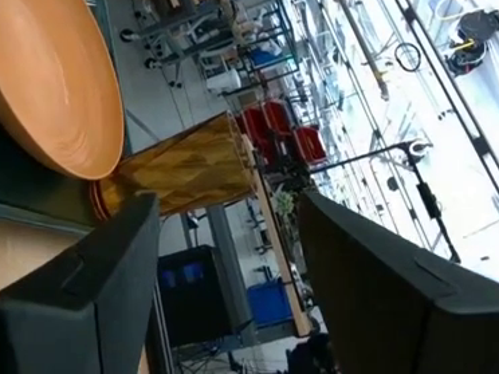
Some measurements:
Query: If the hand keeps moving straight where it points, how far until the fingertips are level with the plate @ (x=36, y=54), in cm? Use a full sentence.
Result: The gripper's remaining advance to be level with the plate @ (x=36, y=54) is 32.1 cm.
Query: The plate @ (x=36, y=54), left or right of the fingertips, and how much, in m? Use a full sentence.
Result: The lateral move that lines the hand up with the plate @ (x=36, y=54) is 0.154 m to the left.
